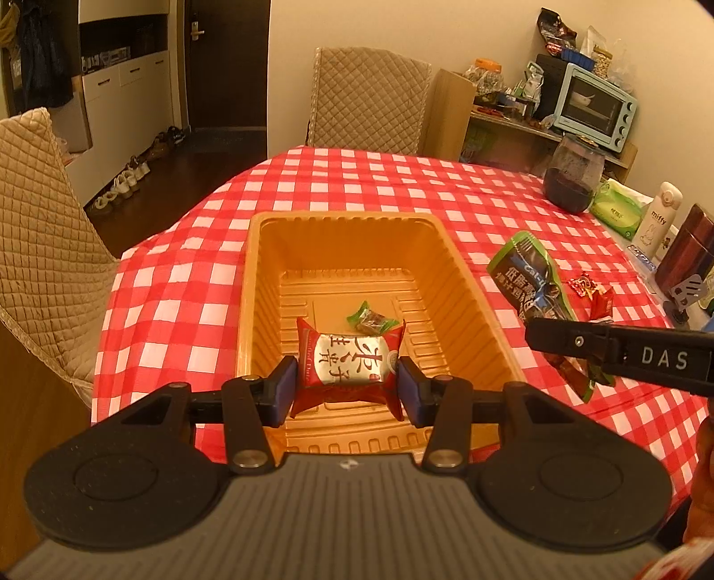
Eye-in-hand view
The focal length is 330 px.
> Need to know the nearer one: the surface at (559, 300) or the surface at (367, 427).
The surface at (559, 300).
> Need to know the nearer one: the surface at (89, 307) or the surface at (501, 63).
The surface at (89, 307).
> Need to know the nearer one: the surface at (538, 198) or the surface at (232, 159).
The surface at (538, 198).
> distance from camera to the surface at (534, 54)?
Approximately 1.094 m.
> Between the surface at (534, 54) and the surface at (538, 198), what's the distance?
Approximately 1.080 m.
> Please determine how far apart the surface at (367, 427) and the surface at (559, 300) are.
Approximately 0.181 m.
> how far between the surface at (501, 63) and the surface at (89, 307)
Approximately 1.803 m.
